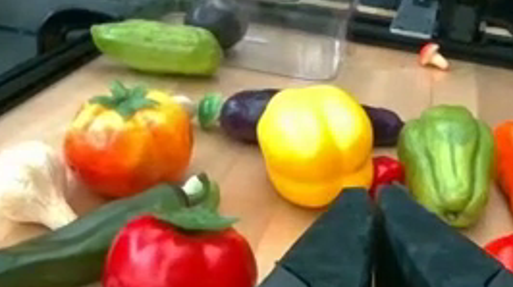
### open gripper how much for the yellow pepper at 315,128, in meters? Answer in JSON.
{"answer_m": 0.073}

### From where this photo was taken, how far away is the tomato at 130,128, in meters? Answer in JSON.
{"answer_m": 0.391}

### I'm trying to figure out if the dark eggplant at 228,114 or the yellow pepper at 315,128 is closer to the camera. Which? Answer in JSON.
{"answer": "yellow pepper"}

